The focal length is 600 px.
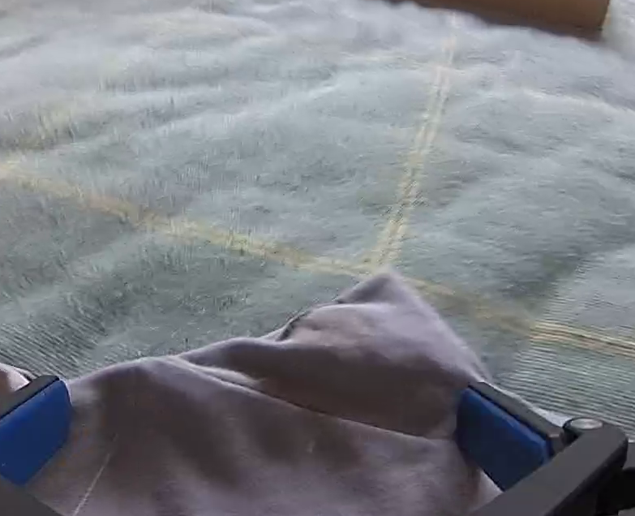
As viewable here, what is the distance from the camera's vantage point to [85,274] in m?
0.191

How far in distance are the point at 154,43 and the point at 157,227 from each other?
0.493 feet

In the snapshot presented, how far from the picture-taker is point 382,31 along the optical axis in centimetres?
32.5

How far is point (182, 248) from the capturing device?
200mm

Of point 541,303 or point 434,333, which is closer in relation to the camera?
point 434,333

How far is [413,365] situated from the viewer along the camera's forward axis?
15.6 centimetres

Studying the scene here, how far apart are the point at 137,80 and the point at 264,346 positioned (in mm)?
182

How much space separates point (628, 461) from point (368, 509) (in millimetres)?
72

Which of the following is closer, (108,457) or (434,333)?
(108,457)

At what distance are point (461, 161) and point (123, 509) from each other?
181mm

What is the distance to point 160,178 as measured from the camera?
0.224 metres

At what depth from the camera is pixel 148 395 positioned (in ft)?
0.482

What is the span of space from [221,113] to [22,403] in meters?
0.179

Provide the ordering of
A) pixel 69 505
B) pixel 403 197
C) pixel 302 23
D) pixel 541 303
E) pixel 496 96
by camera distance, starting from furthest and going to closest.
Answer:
1. pixel 302 23
2. pixel 496 96
3. pixel 403 197
4. pixel 541 303
5. pixel 69 505

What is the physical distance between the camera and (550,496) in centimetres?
7.0

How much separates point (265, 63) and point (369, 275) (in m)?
0.148

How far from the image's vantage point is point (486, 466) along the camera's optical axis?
0.118 metres

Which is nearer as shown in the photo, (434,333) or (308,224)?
(434,333)

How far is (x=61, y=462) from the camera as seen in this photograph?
0.142 metres

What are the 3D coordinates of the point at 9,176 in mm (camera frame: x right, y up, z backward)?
(-126, 33, -222)

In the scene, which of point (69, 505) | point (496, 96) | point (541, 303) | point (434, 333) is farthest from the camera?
point (496, 96)

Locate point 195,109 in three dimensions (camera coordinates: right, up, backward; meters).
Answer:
(-0.054, 0.066, -0.259)

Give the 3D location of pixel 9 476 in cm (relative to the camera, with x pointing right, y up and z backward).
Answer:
(-5.6, -4.1, -9.5)
